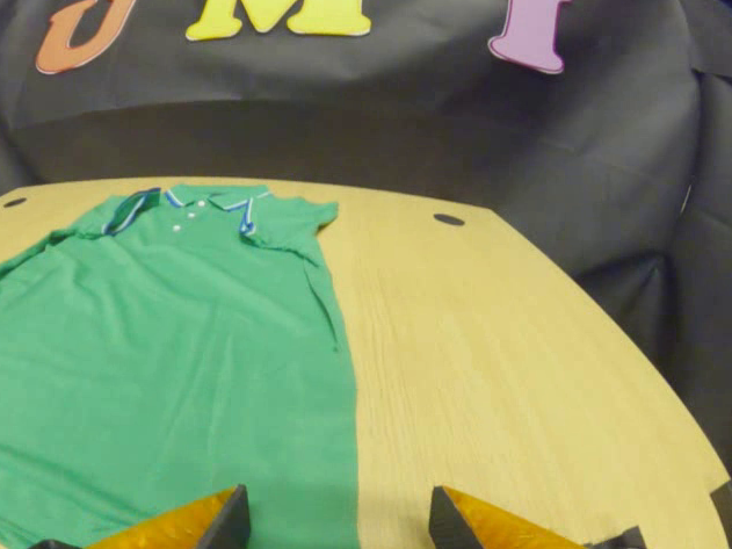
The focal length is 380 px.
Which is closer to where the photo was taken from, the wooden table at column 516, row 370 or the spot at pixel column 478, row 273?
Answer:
The wooden table at column 516, row 370
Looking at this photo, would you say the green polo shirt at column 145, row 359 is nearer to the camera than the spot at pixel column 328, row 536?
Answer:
No
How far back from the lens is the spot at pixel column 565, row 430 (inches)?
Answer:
8 inches
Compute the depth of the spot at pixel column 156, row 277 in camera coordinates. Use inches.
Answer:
12 inches
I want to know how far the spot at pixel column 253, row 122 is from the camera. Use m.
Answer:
0.60 meters
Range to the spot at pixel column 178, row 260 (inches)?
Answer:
13 inches
